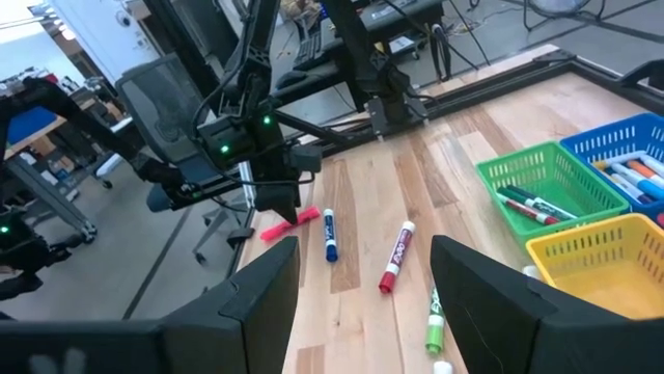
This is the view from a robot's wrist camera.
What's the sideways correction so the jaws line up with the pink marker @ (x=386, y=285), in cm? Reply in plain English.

Close to 5.8 cm to the right.

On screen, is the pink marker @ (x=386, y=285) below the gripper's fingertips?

Yes.

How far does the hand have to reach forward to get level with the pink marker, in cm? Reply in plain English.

Roughly 26.9 cm.

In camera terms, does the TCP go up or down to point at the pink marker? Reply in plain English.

Nudge it down.

